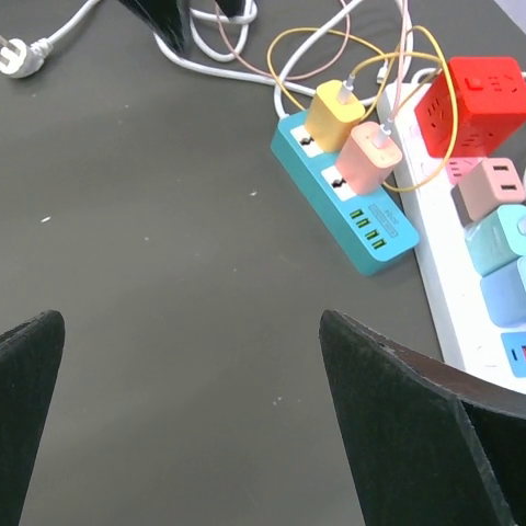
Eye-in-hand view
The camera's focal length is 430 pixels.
Q1. Setting something down next to the pink plug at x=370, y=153 but not between the pink plug and the white power strip, which side of the pink plug should it go, right or left?
A) left
B) right
A1. A

Q2. Which sits closer to the frame's right border: the pink plug or the white power strip?
A) the white power strip
B) the pink plug
A2. A

